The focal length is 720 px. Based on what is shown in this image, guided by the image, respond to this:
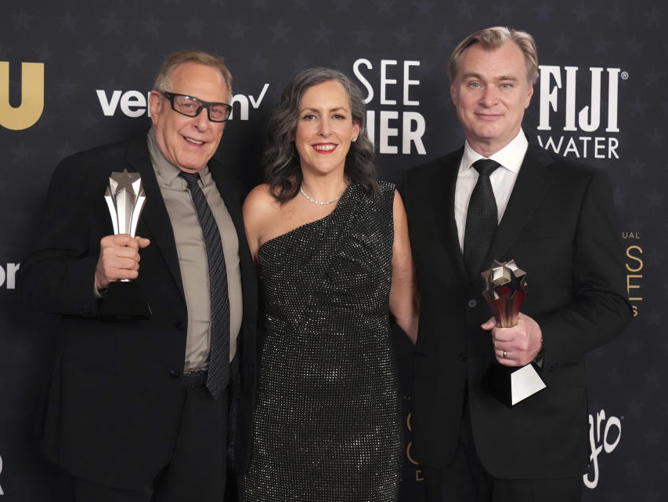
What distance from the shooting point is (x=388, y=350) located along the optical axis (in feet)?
7.12

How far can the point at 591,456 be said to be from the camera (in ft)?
9.87

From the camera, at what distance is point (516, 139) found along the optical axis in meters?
2.16

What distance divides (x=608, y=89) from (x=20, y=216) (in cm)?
240

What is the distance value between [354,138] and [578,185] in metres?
0.69

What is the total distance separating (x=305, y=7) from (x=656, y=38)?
1485 mm

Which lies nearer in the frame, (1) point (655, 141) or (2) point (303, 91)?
(2) point (303, 91)

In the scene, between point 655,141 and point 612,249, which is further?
point 655,141

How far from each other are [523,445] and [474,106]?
0.98m

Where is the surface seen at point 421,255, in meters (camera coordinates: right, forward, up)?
(0.26, 2.15, -0.01)

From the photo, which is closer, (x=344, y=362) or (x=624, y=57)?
(x=344, y=362)

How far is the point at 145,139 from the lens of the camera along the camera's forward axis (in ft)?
7.08

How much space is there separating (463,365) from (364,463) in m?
0.42

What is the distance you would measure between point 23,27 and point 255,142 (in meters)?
0.95

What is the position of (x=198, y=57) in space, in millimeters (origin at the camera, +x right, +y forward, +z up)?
(-401, 2113, 571)

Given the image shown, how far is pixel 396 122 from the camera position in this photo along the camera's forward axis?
288 cm

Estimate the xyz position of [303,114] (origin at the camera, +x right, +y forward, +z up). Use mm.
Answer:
(-93, 2186, 415)

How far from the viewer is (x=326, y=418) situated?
6.89 ft

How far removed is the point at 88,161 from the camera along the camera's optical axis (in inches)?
80.0

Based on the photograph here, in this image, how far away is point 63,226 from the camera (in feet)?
6.48

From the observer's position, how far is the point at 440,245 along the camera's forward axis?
2.11m
